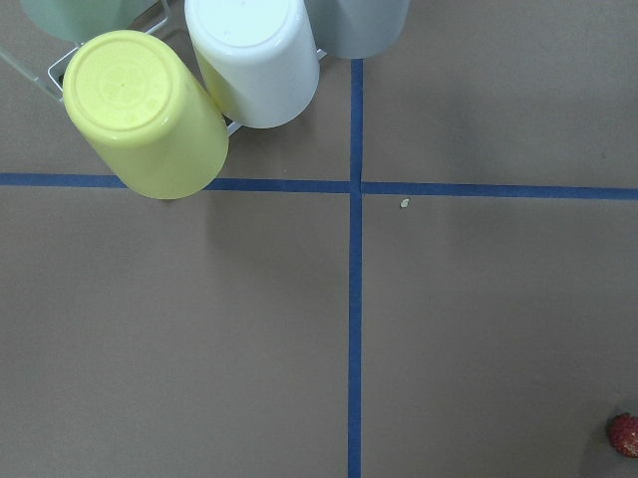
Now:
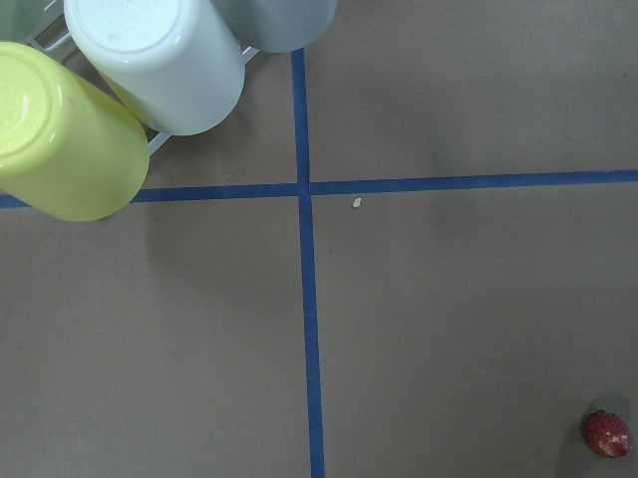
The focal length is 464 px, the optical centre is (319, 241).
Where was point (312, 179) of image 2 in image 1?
[364, 179]
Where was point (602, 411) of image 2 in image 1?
[627, 414]
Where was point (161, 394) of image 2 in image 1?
[212, 369]
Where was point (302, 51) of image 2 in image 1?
[364, 59]
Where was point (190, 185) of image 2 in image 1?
[251, 177]
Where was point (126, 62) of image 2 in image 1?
[235, 56]
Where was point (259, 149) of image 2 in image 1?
[316, 148]
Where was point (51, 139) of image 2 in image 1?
[168, 119]
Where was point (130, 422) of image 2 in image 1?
[181, 393]
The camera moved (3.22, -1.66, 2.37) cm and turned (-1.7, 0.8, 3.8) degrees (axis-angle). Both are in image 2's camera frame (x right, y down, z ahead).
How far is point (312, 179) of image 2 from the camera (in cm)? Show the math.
Same point in image 1: (364, 179)
Lens distortion: small
Without the rotation = (364, 179) rotated by (1.7, -0.8, -3.8) degrees = (353, 162)
Shift in x = 353 − 312 = 41 px
Pixels from centre = 353 − 319 = 34 px
Depth = (focal length × move right − pixels from centre × move ahead) ÷ shift = (464 × 3.22 − 34 × 2.37) ÷ 41 = (1494.08 − 80.58) ÷ 41 = 1413.5 ÷ 41 = 34.5 cm
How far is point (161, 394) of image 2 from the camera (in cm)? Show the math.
Same point in image 1: (212, 369)
Lens distortion: small
Without the rotation = (212, 369) rotated by (1.7, -0.8, -3.8) degrees = (214, 362)
Shift in x = 214 − 161 = 53 px
Pixels from centre = 214 − 319 = -105 px
Depth = (focal length × move right − pixels from centre × move ahead) ÷ shift = (464 × 3.22 − (-105) × 2.37) ÷ 53 = (1494.08 − (-248.85)) ÷ 53 = 1742.93 ÷ 53 = 32.9 cm
